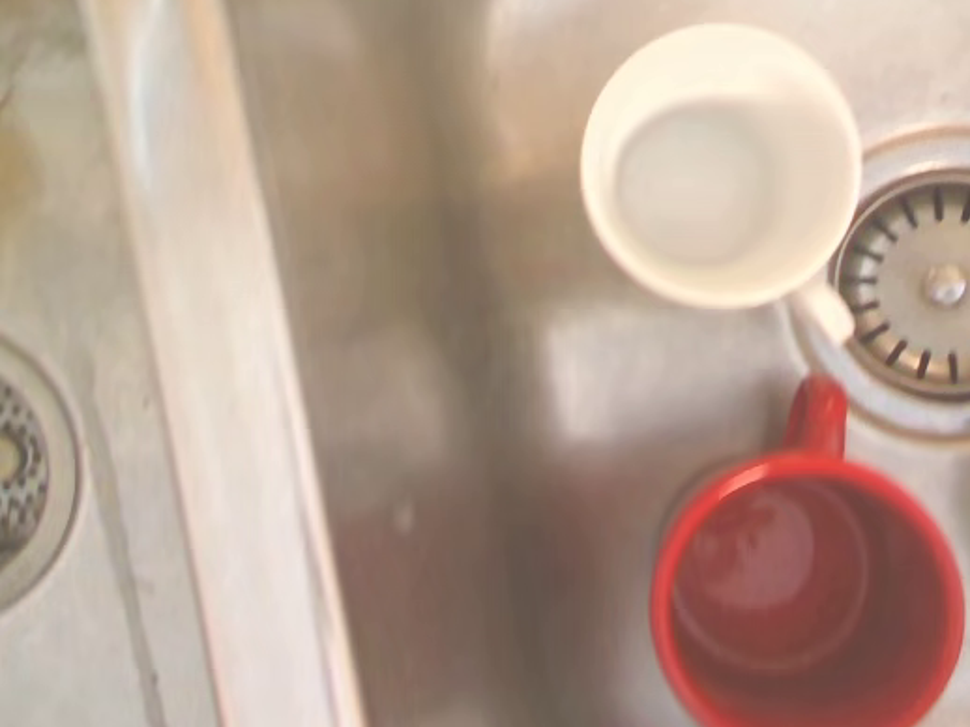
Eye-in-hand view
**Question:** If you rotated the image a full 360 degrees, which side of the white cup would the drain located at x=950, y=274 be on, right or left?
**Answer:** right

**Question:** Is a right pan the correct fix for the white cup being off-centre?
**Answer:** yes

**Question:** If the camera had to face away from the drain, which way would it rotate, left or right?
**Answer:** left

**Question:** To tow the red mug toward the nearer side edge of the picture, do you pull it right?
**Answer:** yes

